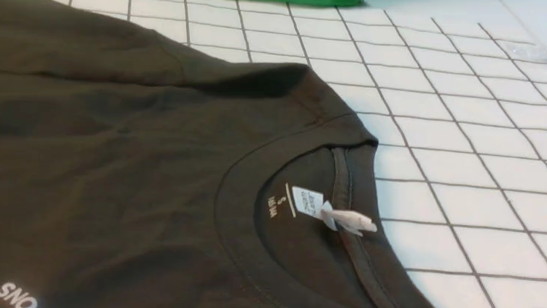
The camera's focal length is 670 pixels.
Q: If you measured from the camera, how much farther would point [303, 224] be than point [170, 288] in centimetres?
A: 5.7 centimetres
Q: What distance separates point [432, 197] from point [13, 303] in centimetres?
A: 25.7 centimetres
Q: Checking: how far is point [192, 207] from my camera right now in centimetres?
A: 36.4 centimetres
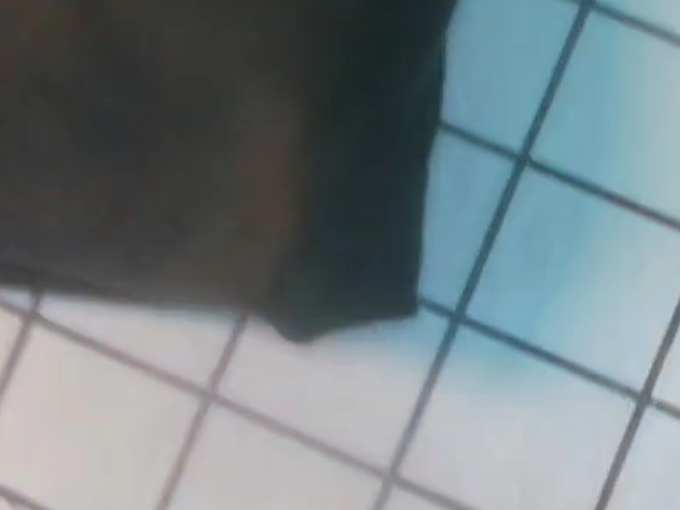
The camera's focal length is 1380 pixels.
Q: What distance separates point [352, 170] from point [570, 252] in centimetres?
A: 5.7 centimetres
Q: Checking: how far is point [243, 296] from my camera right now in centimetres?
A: 29.9 centimetres
